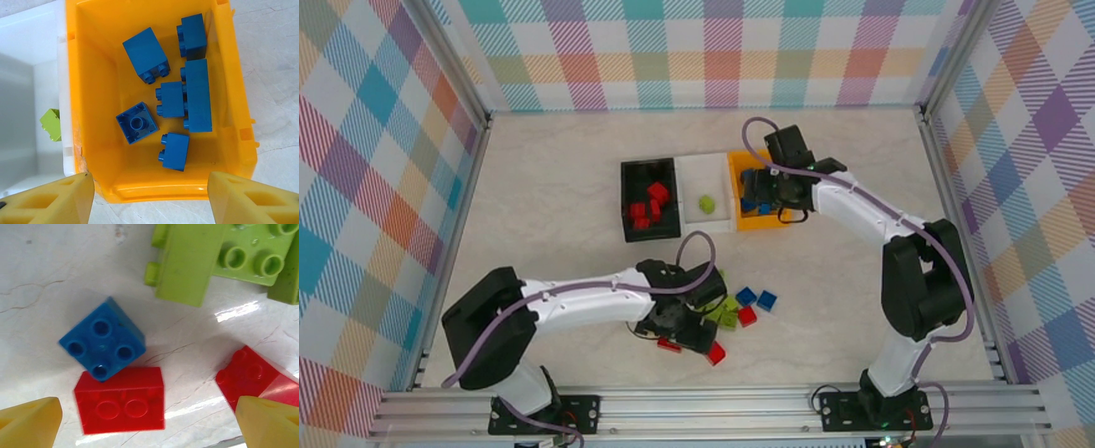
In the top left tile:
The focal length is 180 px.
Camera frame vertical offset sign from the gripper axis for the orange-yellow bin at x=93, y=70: up
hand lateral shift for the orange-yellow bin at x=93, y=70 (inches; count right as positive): -1.9
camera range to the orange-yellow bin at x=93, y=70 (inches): 6.3
